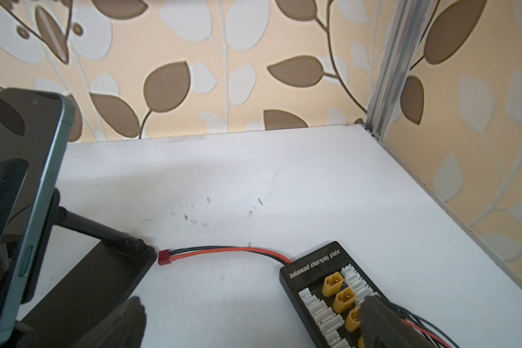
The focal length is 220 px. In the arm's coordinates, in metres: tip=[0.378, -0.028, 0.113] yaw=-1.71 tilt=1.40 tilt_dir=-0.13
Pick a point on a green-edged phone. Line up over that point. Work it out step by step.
Green-edged phone: at (0, 214)
Spot straight below the gripper: below the image
Offset right in the image: about -0.151 m
Offset up in the image: about 0.049 m
Image right, in the arm's axes = (cos(yaw), sin(yaw)) = (cos(-1.71), sin(-1.71)) = (-0.139, -0.990)
Image up, in the arm's axes = (-sin(yaw), cos(yaw)) = (0.990, -0.139)
Move = offset right * image right + offset up * image up = -0.151 * (-0.139, -0.990) + 0.049 * (0.990, -0.139) = (0.069, 0.143) m
Goal = tip + move = (0.378, -0.028) + (0.069, 0.143) = (0.447, 0.115) m
Distance to move = sqrt(0.069^2 + 0.143^2) = 0.159 m
Lined up before moving (within 0.02 m)? 0.159 >= 0.02, so no
